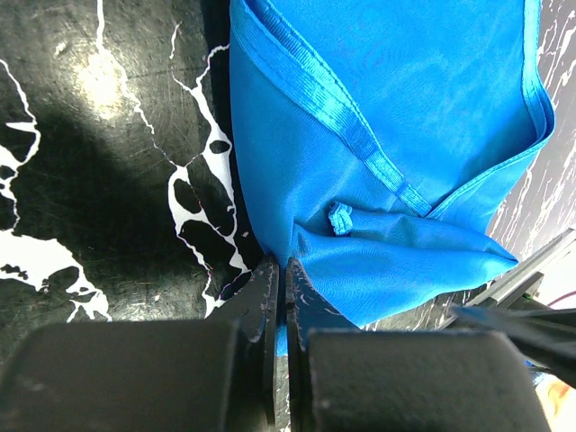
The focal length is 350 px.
the point at [285, 238] camera distance (cm) = 13.5
true distance the point at [285, 238] to the point at [192, 292] (cm) = 4.1
the point at [277, 22] distance from viewpoint (cm) = 10.5
real distance the point at [355, 261] to the point at [294, 278] (cm) = 5.9
closer: the point at [420, 244] or the point at [192, 292] = point at [192, 292]
depth reading for the point at [355, 261] (cm) = 17.1
lens-to-point at [294, 278] distance (cm) = 12.1
the point at [214, 43] camera distance (cm) = 10.3
